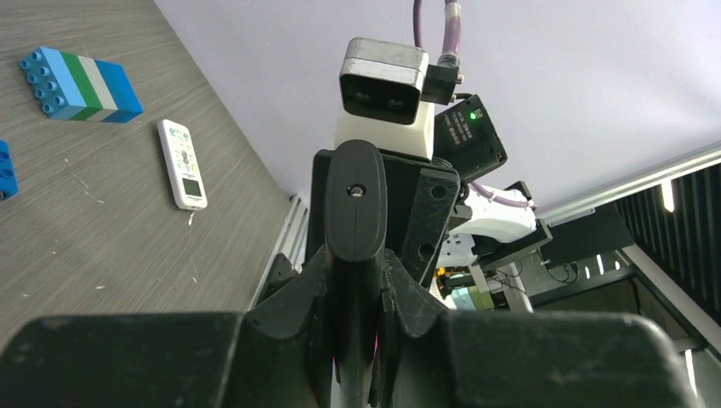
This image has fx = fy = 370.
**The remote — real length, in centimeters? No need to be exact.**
13cm.

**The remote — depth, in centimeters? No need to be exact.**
51cm.

